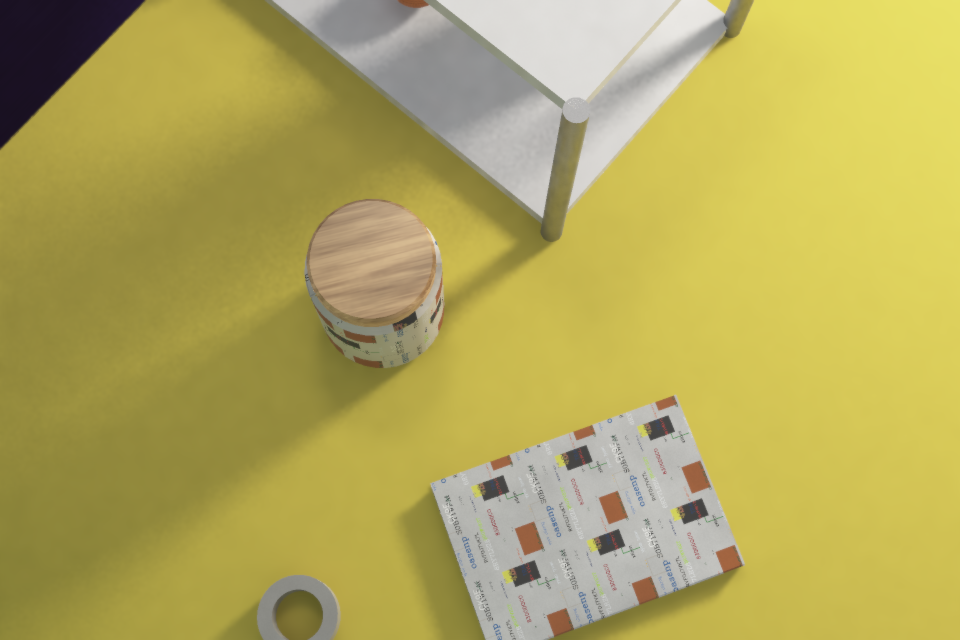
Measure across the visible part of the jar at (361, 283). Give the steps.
Real span ≈ 8.1 cm
Opposite edges: (306, 283), (442, 283)
Span in pixels = 442 - 306 = 136 px
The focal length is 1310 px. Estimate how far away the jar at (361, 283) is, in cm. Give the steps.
Depth = focal length · real span / span in pixels = 1310 · 8.1 / 136 = 78.0 cm
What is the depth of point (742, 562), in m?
0.832
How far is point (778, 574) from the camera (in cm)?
84.4
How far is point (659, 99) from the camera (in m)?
0.911
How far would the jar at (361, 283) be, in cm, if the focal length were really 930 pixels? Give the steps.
Depth = focal length · real span / span in pixels = 930 · 8.1 / 136 = 55.4 cm
